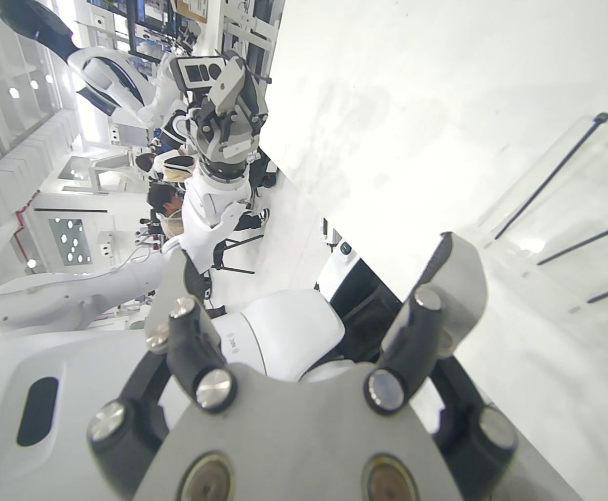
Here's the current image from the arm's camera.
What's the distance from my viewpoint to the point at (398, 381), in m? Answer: 0.062
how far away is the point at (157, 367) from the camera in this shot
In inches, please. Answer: 3.0
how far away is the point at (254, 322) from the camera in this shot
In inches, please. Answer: 17.6
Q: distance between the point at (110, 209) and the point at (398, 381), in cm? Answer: 648.9
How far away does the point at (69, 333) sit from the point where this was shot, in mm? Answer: 348
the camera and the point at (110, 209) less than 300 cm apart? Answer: no
